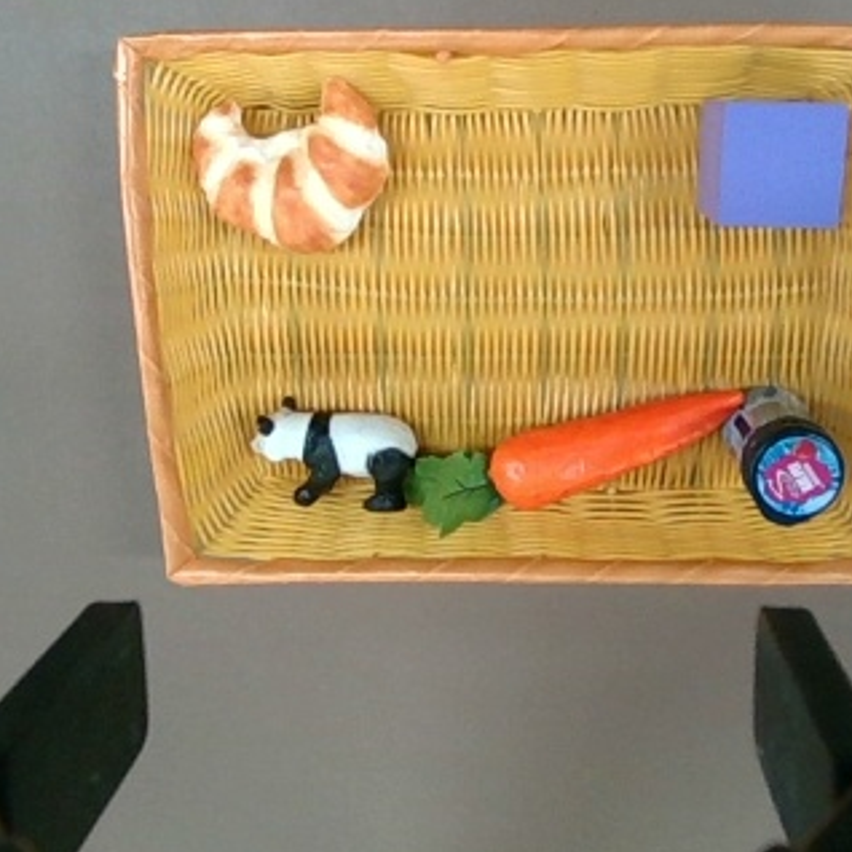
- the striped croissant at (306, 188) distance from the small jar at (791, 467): 0.277 m.
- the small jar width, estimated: 0.045 m.
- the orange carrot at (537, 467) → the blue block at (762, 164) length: 0.197 m.
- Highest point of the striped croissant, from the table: 0.052 m.
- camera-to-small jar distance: 0.503 m.
